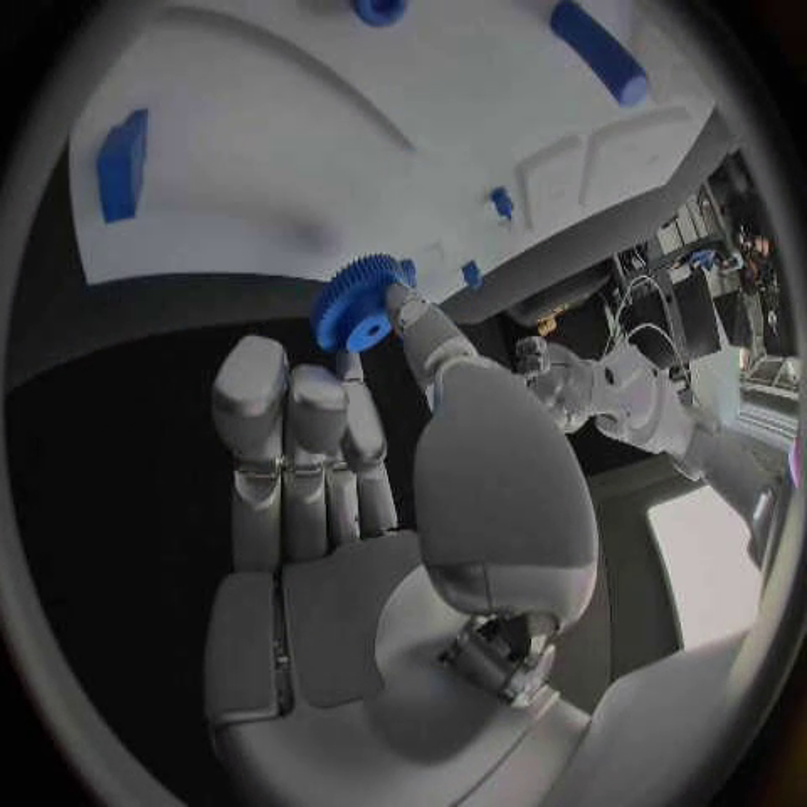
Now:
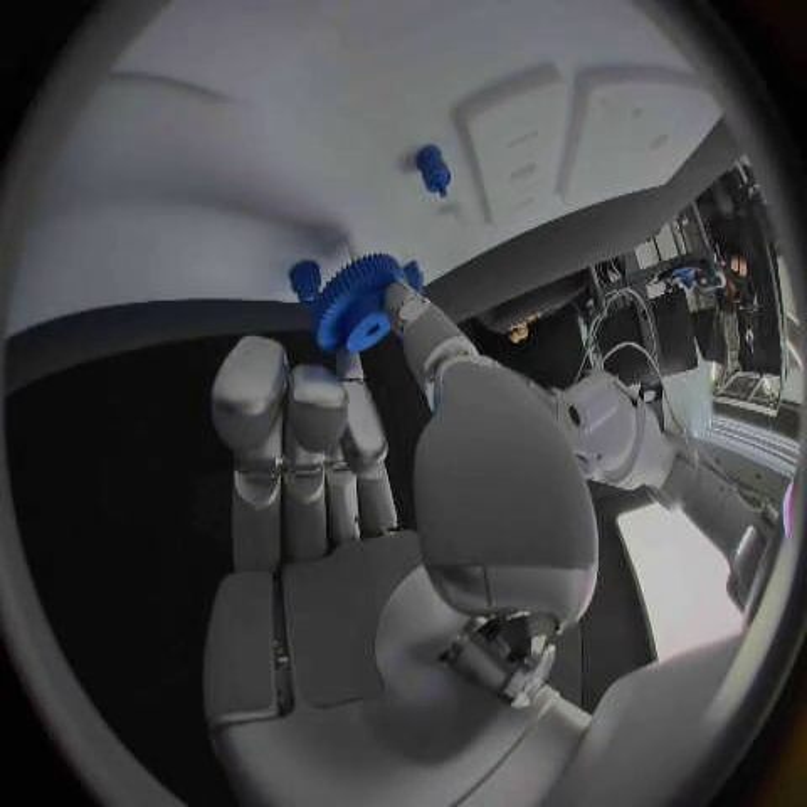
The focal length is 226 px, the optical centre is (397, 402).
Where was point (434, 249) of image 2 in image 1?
[489, 251]
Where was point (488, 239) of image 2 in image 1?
[527, 241]
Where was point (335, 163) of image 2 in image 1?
[446, 195]
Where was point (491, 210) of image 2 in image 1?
[533, 222]
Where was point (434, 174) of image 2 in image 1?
[503, 205]
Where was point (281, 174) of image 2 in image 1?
[415, 198]
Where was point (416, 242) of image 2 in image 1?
[478, 246]
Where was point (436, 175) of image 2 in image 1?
[504, 206]
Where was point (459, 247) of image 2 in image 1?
[506, 249]
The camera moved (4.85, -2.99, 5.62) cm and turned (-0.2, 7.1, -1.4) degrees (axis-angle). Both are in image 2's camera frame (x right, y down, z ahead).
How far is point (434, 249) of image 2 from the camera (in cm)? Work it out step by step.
Match in image 1: (489, 251)
Lens distortion: too large to triangulate
Depth ~ 18.5 cm
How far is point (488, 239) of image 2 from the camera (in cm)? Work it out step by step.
Match in image 1: (527, 241)
Lens distortion: too large to triangulate
Depth ~ 19.2 cm
